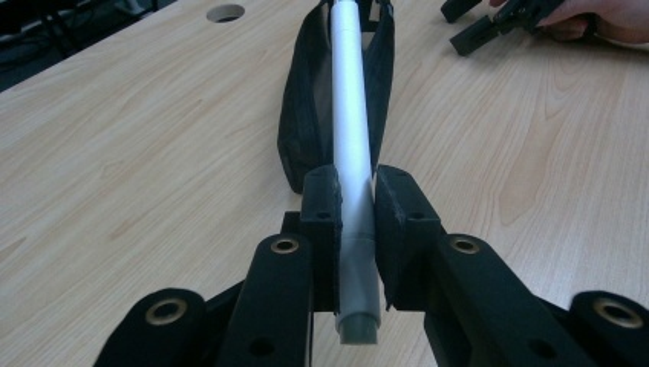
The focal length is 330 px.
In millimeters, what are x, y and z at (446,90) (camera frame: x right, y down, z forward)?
(116, -89, 317)

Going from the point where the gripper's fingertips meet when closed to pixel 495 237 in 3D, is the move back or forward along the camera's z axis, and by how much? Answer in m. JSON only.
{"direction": "forward", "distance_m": 0.109}

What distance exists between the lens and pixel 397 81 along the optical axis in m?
0.328

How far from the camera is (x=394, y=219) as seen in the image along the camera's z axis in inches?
3.27

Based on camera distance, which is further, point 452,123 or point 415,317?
point 452,123

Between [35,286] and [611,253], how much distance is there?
0.373 m

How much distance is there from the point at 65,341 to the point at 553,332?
0.246 metres

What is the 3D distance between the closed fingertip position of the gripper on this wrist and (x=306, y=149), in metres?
0.098

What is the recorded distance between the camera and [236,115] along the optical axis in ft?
1.006

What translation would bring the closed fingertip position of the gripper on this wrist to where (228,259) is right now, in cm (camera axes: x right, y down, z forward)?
(-7.3, 4.3, 10.7)

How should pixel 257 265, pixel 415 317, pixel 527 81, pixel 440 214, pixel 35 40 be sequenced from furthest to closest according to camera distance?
pixel 35 40 → pixel 527 81 → pixel 440 214 → pixel 415 317 → pixel 257 265

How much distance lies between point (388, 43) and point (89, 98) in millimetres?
296

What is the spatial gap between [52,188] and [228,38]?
0.240 m

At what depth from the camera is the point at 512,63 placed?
13.35 inches

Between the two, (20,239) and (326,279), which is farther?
(20,239)

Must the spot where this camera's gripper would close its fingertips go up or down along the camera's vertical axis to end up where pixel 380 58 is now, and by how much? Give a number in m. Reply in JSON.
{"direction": "up", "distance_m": 0.098}

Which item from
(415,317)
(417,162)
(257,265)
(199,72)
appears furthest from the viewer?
(199,72)

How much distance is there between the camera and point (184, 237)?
9.12 inches

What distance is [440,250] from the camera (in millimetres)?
73

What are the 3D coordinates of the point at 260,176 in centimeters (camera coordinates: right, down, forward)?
(-5.0, -0.6, 26.2)

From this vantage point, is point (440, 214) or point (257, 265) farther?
point (440, 214)

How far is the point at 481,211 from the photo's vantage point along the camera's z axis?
0.235 metres

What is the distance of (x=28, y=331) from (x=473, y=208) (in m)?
0.295

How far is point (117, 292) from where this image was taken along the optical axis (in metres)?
0.210

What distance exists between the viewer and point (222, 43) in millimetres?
384

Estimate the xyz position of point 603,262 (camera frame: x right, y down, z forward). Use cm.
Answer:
(17.8, 5.0, 21.0)

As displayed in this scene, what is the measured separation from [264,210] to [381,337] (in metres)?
0.116
